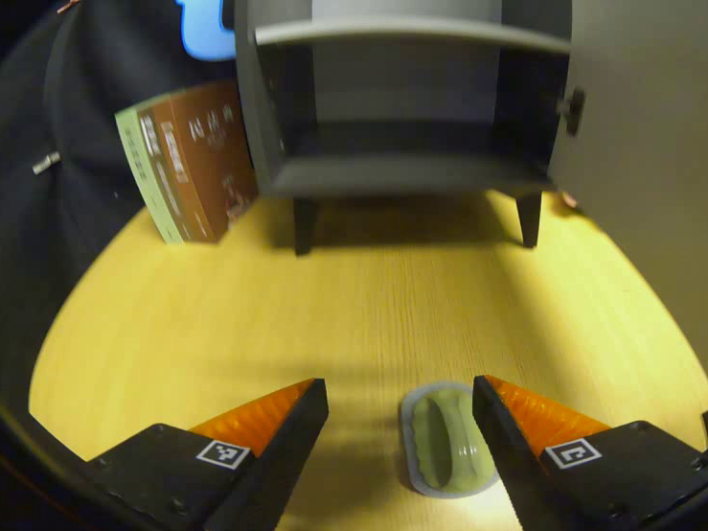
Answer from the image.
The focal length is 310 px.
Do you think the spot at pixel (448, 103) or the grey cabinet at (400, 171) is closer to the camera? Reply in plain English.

The grey cabinet at (400, 171) is closer to the camera.

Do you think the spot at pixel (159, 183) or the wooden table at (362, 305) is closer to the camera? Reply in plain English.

The wooden table at (362, 305) is closer to the camera.

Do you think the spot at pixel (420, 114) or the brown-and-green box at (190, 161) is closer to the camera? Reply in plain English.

The brown-and-green box at (190, 161) is closer to the camera.

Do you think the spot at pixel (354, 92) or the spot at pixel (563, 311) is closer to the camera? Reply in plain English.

The spot at pixel (563, 311) is closer to the camera.

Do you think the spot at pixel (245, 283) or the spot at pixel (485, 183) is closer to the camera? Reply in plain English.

The spot at pixel (485, 183) is closer to the camera.

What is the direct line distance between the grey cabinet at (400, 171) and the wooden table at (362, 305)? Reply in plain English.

About 181 millimetres apart.

